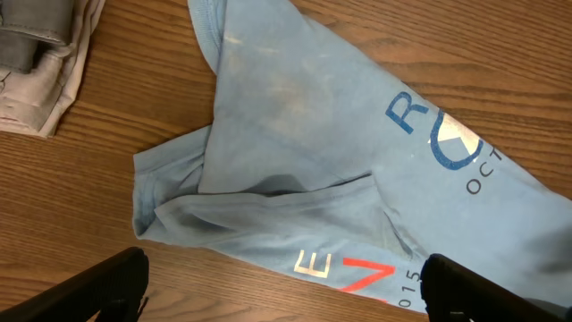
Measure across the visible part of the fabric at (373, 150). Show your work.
Real size ≈ 20.2 cm
Edge pixels: (337, 288), (393, 76)
Size in pixels = √((393 - 337)² + (288 - 76)²) = 219 px
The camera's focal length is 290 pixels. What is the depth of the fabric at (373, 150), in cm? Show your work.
Distance = focal length · real size / size in pixels = 290 · 20.2 / 219 = 26.7 cm
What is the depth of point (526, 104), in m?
0.271
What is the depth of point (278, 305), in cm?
29.4
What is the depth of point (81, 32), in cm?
21.6
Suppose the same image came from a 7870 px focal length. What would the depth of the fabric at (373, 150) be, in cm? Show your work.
Distance = focal length · real size / size in pixels = 7870 · 20.2 / 219 = 725.9 cm
